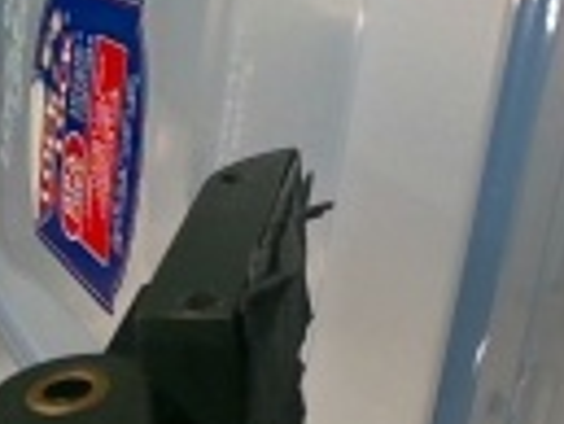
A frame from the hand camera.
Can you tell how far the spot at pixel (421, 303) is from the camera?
8.9 centimeters

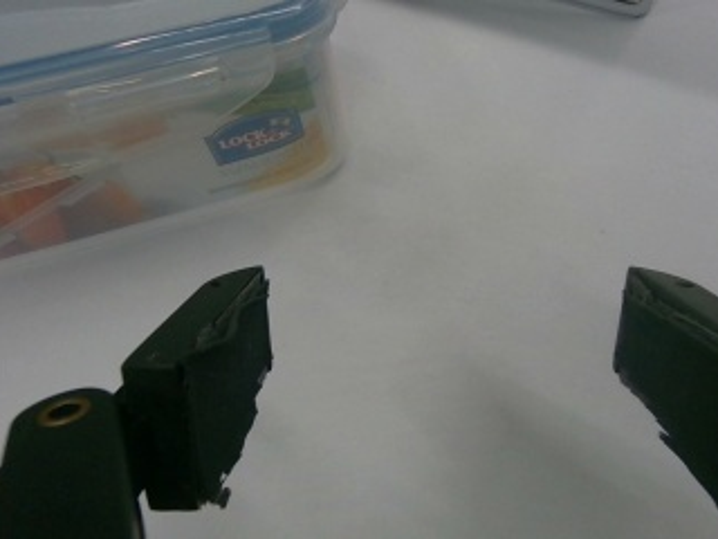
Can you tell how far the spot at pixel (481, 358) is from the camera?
14.3 centimeters

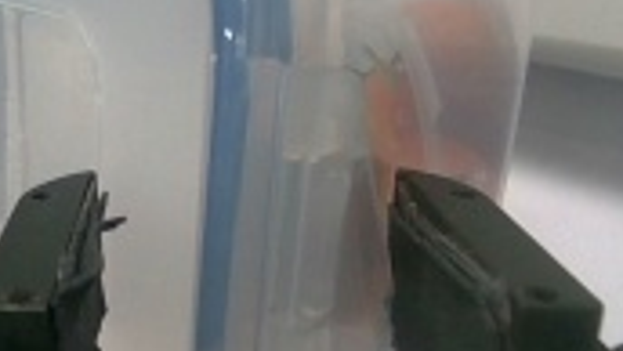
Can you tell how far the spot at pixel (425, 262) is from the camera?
9.0 centimeters

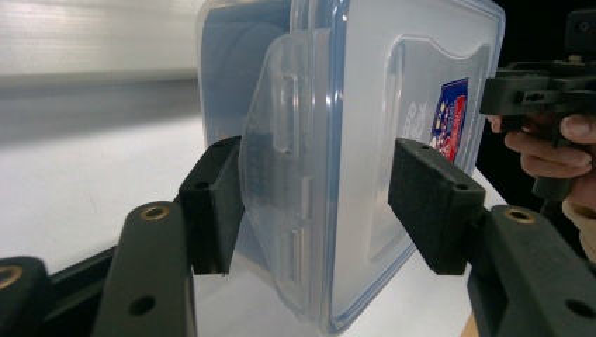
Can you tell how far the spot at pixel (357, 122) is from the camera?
10.1 centimeters

